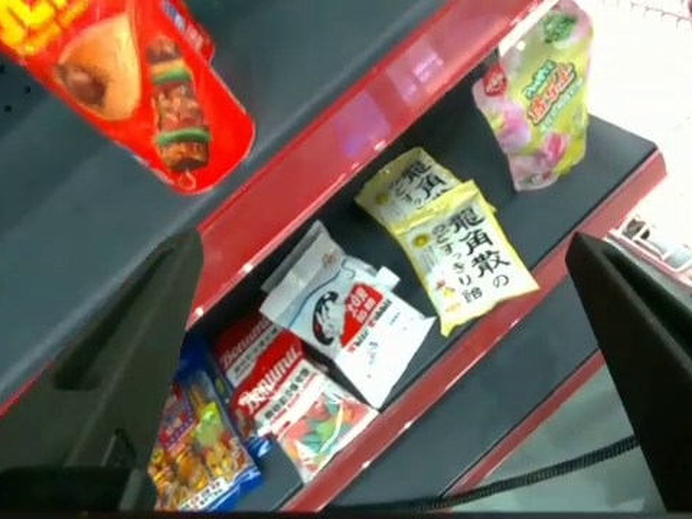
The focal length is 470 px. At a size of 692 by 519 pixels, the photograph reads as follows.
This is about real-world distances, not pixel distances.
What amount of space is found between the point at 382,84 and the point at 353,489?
855 millimetres

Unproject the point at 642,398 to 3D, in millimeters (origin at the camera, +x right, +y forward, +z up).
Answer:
(63, 99, -29)

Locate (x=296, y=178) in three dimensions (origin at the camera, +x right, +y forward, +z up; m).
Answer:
(-0.028, 0.278, 0.046)

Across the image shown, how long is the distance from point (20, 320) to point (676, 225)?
119.9 centimetres

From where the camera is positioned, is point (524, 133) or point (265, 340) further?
point (265, 340)

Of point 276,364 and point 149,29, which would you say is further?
point 276,364

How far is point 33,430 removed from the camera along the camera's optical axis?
0.242 ft

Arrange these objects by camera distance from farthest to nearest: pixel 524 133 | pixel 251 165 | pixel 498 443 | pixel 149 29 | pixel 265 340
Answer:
pixel 498 443 → pixel 265 340 → pixel 524 133 → pixel 251 165 → pixel 149 29

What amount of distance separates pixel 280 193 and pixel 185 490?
51.8 cm

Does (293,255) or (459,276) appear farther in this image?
(293,255)

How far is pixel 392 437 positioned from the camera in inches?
23.99

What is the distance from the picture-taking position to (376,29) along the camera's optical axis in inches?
10.99

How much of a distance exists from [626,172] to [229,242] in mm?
567

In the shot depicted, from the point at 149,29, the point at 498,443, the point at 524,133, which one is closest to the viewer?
the point at 149,29

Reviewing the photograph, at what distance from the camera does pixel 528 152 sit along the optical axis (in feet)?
1.99

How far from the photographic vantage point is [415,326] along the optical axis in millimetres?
620

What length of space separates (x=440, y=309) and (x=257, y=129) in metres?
0.40

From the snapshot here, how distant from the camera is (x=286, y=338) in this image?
65.7 cm

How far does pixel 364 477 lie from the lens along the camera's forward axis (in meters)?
0.93

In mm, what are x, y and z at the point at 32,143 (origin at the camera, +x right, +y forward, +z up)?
(-273, 423, 101)

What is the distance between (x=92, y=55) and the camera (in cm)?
21.2

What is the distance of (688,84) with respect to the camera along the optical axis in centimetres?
113.3

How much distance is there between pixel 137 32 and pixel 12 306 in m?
0.20
